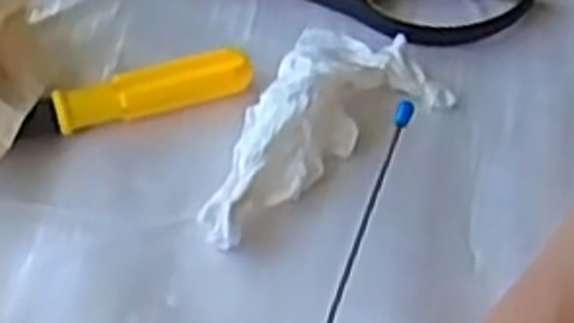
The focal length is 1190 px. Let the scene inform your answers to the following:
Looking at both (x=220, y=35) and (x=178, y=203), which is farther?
(x=220, y=35)

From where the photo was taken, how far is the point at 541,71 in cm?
51.9

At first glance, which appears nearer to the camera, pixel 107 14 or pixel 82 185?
pixel 82 185

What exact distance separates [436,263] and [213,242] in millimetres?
86

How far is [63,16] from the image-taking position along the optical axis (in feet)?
1.698

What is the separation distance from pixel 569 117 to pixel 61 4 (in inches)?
8.84

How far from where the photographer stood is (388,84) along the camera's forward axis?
496 millimetres

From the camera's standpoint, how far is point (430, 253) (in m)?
0.459

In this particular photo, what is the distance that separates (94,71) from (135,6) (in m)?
0.038

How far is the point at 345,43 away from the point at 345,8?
0.026m

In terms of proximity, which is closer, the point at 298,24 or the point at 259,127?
the point at 259,127

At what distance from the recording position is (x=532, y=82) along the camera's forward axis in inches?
20.31

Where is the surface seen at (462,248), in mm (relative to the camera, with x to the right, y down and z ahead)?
(68, 34, 462)

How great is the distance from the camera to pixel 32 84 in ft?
1.565

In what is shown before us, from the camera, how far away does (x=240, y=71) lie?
48.7cm

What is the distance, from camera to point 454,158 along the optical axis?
488 mm

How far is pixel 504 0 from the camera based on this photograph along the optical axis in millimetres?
536

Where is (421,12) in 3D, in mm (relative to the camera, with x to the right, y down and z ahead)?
(59, -66, 528)

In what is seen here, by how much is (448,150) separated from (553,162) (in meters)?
0.043

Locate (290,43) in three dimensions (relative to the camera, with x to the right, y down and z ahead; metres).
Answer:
(0.002, -0.051, 0.512)

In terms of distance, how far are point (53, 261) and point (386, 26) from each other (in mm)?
179
